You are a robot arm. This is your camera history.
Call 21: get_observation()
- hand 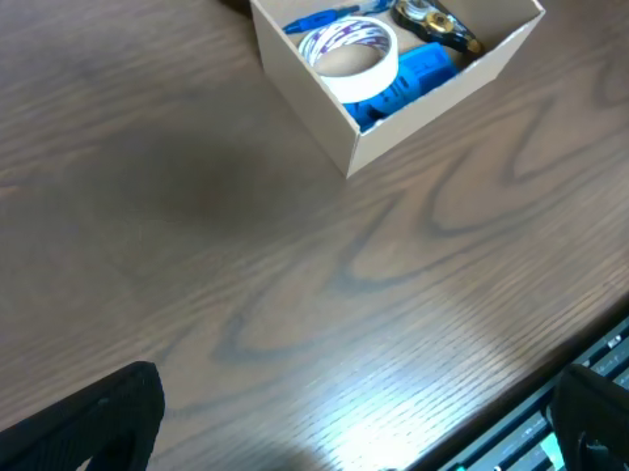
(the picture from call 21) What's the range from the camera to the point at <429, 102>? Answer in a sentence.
Its depth is about 33.8 centimetres.
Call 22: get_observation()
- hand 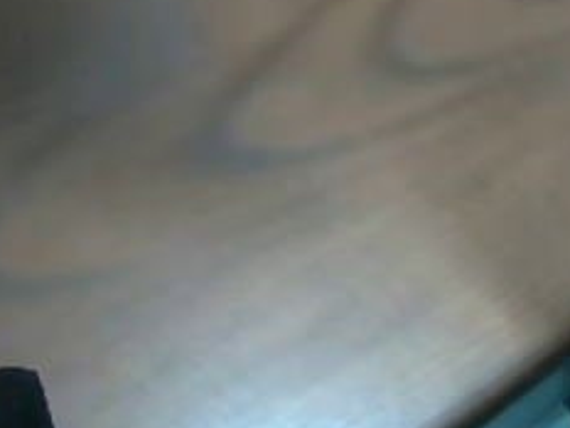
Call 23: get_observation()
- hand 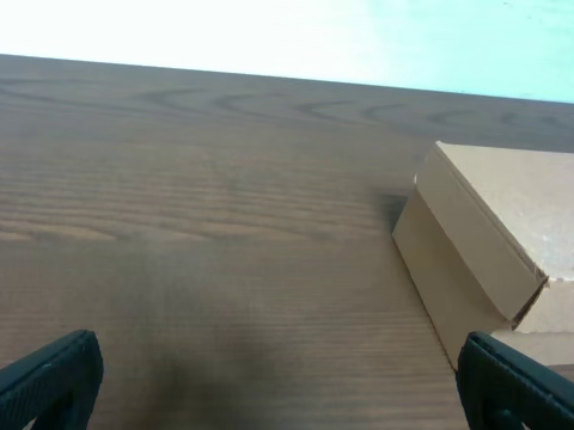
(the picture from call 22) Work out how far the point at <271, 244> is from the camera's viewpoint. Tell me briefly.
Close to 36.2 centimetres.
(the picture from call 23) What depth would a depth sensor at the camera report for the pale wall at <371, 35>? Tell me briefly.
About 59.0 centimetres from the camera.
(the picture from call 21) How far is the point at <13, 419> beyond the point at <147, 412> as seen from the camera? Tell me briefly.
By about 25.9 centimetres.
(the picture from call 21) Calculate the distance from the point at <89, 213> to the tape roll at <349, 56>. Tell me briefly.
Just about 27.8 centimetres.
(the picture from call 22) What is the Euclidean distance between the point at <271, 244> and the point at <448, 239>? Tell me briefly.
8.3 centimetres
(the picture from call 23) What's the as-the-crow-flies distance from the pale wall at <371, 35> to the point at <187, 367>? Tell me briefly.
Roughly 54.3 centimetres.
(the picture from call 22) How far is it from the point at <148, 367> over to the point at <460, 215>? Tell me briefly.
Roughly 15.3 centimetres in a straight line.
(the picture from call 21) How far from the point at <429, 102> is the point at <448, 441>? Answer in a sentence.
I'd say 28.3 centimetres.
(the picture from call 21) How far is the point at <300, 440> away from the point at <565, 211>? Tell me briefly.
Approximately 32.0 centimetres.
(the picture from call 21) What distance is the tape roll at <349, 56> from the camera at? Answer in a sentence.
The depth is 41.5 centimetres.
